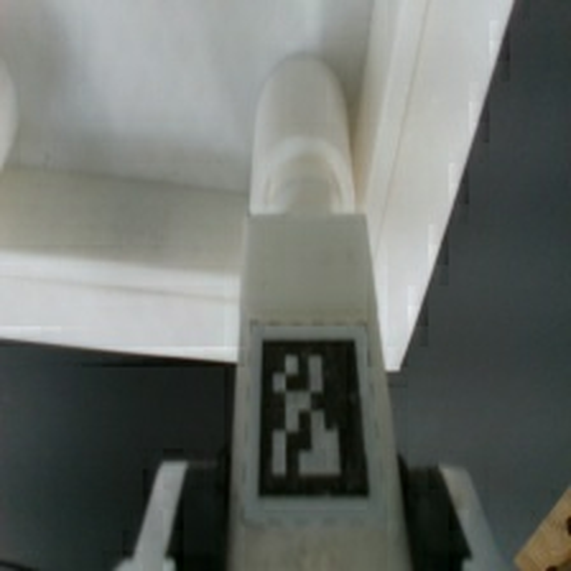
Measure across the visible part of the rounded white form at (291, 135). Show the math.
Physical size: about 3.0 cm
Opposite edges: (256, 135), (347, 135)
Apparent size = 347 - 256 = 91 px
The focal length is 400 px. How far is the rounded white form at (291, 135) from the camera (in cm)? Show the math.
Depth = focal length * physical size / apparent size = 400 * 3.0 / 91 = 13.2 cm
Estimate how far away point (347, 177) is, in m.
0.125
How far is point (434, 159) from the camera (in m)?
0.121
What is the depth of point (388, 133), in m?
0.117
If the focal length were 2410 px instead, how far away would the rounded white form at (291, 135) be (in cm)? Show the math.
Depth = focal length * physical size / apparent size = 2410 * 3.0 / 91 = 79.5 cm
